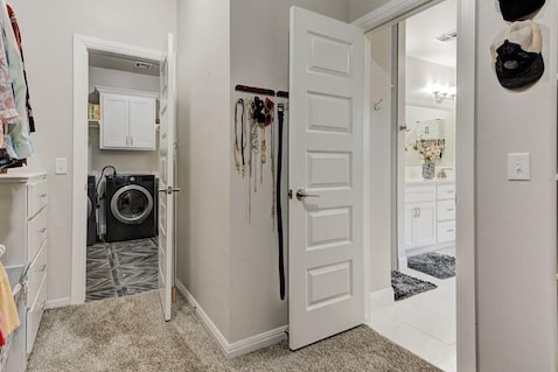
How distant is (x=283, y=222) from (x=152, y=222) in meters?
3.34

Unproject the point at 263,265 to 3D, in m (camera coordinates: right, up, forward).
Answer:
(-0.11, -0.49, 1.94)

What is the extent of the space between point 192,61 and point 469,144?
6.38ft

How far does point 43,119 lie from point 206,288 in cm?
179

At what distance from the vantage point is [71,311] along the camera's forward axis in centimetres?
224

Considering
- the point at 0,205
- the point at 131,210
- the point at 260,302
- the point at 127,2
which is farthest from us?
the point at 131,210

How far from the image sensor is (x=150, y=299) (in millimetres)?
2524

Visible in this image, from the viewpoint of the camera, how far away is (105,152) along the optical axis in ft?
15.5

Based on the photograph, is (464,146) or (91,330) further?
(91,330)

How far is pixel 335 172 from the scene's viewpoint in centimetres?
204

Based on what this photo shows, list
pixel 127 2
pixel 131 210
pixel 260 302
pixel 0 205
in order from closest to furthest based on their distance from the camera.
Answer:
pixel 0 205
pixel 260 302
pixel 127 2
pixel 131 210

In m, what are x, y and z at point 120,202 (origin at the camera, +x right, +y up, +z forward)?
(-2.30, -0.23, 4.36)

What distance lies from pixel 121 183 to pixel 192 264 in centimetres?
257

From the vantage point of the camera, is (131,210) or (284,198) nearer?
(284,198)

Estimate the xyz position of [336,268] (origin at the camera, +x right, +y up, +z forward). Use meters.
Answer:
(0.36, -0.53, 2.08)

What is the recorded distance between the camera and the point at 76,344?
1.83 meters

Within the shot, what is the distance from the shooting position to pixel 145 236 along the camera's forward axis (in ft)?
15.2

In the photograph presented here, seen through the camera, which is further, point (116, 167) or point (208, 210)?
point (116, 167)

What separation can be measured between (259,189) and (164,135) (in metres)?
0.99

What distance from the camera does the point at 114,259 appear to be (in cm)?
362

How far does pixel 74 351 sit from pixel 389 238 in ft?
7.63

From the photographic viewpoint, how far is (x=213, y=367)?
5.57ft

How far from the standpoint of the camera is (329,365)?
1778 millimetres
